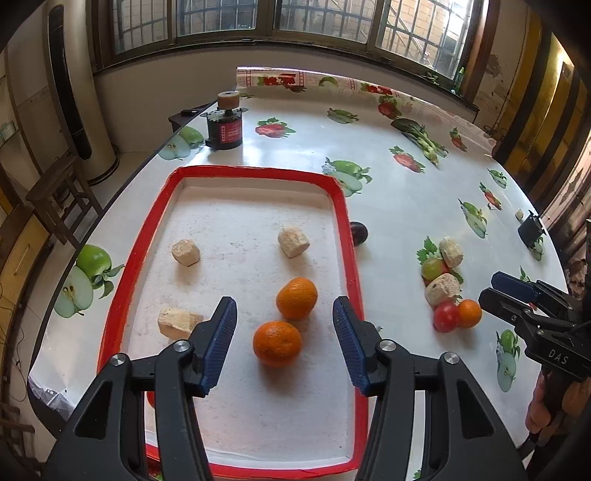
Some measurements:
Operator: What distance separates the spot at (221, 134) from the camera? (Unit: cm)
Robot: 31.7 cm
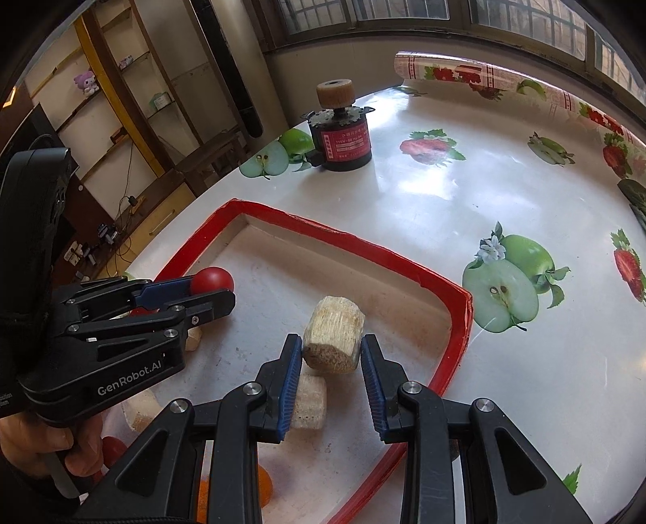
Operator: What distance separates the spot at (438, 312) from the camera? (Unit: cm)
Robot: 13.6 cm
